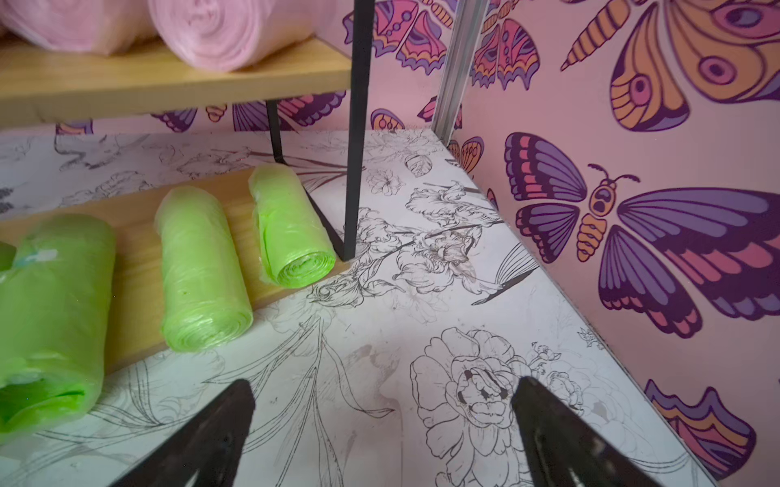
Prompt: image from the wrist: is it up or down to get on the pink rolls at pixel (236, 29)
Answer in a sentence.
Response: From the wrist cam's viewpoint, getting the tool on the pink rolls at pixel (236, 29) means going up.

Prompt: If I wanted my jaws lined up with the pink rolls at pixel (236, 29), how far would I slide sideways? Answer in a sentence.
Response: The arm's lateral step to align the jaws with the pink rolls at pixel (236, 29) is 2.7 inches to the left.

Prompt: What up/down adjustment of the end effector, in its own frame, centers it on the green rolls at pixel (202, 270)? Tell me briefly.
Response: Shift 0.9 inches down.

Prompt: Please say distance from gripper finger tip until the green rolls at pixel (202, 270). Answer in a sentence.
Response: The green rolls at pixel (202, 270) lie roughly 6.9 inches from the fingertips.

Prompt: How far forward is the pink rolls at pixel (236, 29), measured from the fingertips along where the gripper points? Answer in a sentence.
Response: The axial distance from the jaws to the pink rolls at pixel (236, 29) is 3.6 inches.

